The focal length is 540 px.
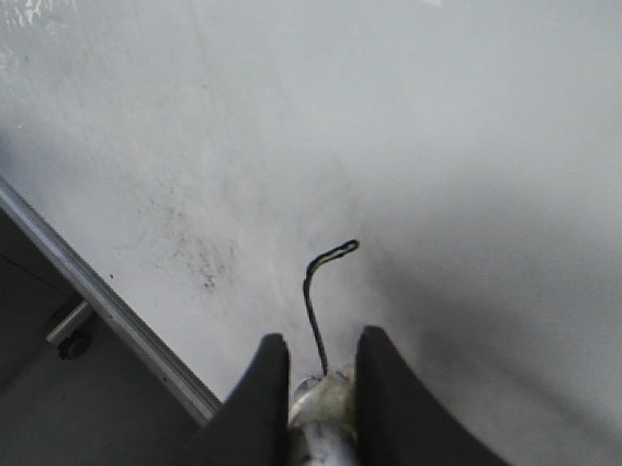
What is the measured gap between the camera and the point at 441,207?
0.159 meters

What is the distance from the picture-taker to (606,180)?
130 mm

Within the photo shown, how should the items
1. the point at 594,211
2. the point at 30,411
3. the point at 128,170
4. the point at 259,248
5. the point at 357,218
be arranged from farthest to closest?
the point at 30,411 > the point at 128,170 > the point at 259,248 > the point at 357,218 > the point at 594,211

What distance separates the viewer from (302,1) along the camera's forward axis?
6.52 inches

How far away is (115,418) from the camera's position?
4.284ft

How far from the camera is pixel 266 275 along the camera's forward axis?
21.0 cm

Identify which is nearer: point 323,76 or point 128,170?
point 323,76

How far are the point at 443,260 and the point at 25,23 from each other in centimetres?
25.2

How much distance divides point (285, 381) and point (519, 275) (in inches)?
3.24

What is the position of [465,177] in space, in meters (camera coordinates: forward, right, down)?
(0.152, 0.044, -0.016)

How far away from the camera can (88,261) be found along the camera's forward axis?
0.307 metres

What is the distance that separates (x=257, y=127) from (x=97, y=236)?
14.4 centimetres

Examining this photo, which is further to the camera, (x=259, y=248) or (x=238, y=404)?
(x=259, y=248)

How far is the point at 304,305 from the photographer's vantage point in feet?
0.660

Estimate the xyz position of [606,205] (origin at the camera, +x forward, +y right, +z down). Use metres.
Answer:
(0.132, 0.072, -0.007)

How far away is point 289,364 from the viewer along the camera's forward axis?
10.6 centimetres

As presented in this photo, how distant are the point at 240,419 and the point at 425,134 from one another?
10.4cm

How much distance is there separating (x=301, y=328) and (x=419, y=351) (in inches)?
1.83

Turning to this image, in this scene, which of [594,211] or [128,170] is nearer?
[594,211]

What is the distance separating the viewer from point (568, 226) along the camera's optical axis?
13.9 cm

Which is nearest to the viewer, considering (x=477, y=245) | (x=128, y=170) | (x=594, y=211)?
(x=594, y=211)

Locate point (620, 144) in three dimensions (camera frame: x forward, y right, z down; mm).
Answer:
(126, 73, -21)

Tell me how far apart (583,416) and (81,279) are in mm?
262
